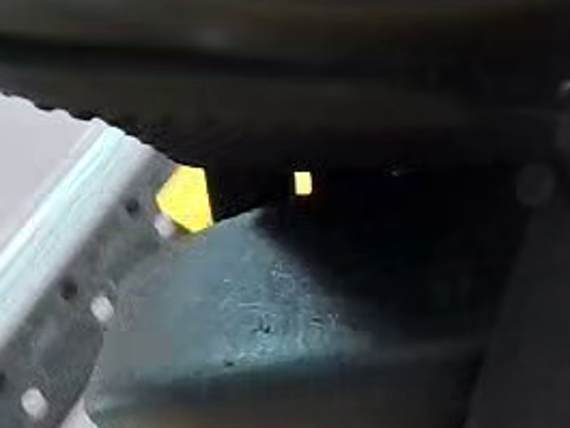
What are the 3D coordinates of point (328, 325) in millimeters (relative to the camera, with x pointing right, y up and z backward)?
(5, -14, -78)

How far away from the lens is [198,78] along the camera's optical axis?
2.55 inches

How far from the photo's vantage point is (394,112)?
0.06 m

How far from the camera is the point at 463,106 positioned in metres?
0.06

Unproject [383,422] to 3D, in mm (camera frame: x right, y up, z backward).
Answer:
(12, -26, -78)

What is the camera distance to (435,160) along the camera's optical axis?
7.0cm

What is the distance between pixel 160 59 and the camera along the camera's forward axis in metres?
0.06

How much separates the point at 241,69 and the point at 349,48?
0.01 m

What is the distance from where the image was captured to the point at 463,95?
0.06 metres

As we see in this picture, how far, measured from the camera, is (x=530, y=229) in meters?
0.07

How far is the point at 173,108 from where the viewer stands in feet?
0.22

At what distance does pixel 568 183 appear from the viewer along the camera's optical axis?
0.200 feet

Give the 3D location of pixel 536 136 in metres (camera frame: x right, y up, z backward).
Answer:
(0.024, 0.008, -0.061)
